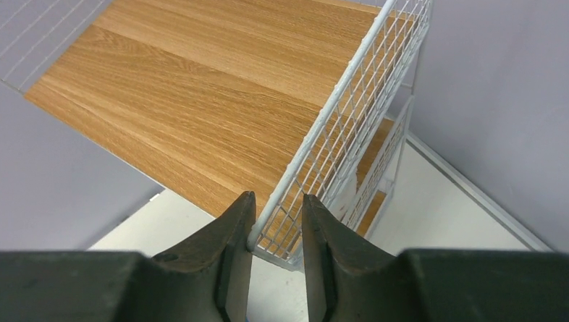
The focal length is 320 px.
[INFO] the spot at pixel (363,82) observed depth: 0.190m.
[INFO] the spot at pixel (72,267) observed depth: 0.032m.
[INFO] the spot at pixel (119,31) observed depth: 0.296m.
[INFO] the spot at pixel (261,302) observed depth: 0.561m.
[INFO] the spot at pixel (193,87) observed depth: 0.243m.
[INFO] the spot at pixel (213,45) observed depth: 0.258m.
